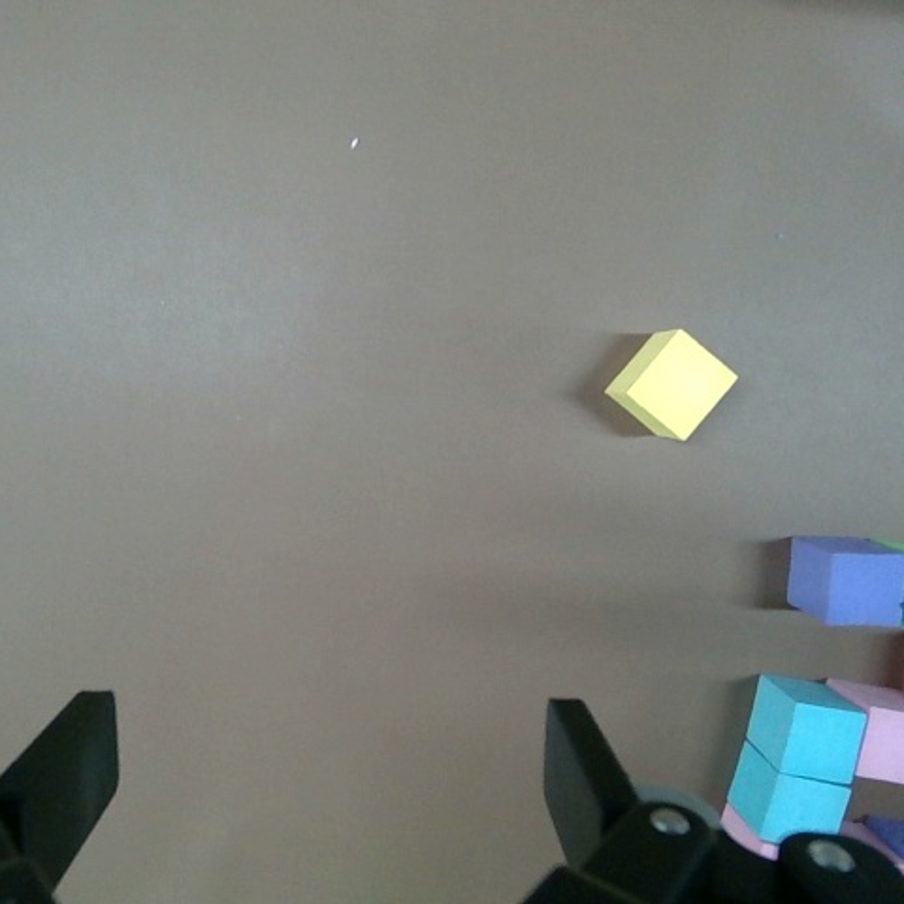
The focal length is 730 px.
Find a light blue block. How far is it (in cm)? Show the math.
Location: (807, 726)
Edge pixels: (796, 774), (817, 682)
Size in pixels = sqrt((817 - 796)**2 + (774 - 682)**2) = 94 px
Real size ~ 8.0 cm
Depth = focal length * real size / size in pixels = 730 * 8.0 / 94 = 62.1 cm
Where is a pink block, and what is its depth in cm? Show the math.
Location: (903, 742)
Edge pixels: (874, 779), (890, 690)
Size in pixels = sqrt((890 - 874)**2 + (779 - 690)**2) = 90 px
Real size ~ 7.7 cm
Depth = focal length * real size / size in pixels = 730 * 7.7 / 90 = 62.5 cm
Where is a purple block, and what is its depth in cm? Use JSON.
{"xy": [848, 579], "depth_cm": 56.8}
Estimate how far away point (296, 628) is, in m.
0.642
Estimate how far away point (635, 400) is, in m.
0.557
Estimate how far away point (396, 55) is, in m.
0.592
